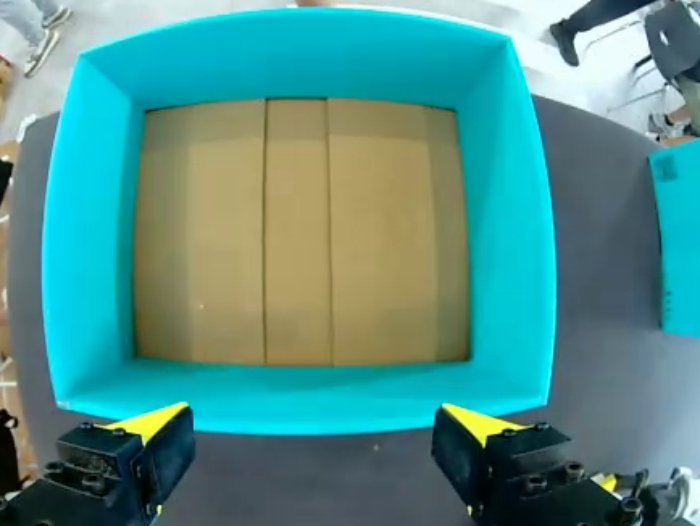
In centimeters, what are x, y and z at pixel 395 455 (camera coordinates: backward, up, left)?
(-33.5, -21.3, -5.6)

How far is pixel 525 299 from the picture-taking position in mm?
246

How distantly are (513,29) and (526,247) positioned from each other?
170.0 cm

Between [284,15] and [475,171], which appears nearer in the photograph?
[284,15]

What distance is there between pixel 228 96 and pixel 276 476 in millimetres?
420

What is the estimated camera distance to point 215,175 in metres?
0.321

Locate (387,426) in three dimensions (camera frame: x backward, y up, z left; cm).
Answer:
(-19.6, -10.2, -2.6)

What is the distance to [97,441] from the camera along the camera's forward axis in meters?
0.058

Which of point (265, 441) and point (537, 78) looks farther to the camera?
point (537, 78)

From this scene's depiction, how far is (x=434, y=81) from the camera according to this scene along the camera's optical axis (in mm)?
300

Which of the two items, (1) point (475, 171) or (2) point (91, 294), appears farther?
(1) point (475, 171)

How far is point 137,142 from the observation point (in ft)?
1.007

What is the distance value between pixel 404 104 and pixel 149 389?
0.374 m

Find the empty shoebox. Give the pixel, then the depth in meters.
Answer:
[78, 239], 0.215 meters

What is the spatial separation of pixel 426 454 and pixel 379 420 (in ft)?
0.649

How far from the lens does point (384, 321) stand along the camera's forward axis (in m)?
0.334

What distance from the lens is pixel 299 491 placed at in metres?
0.321

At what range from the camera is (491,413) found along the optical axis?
0.206 metres
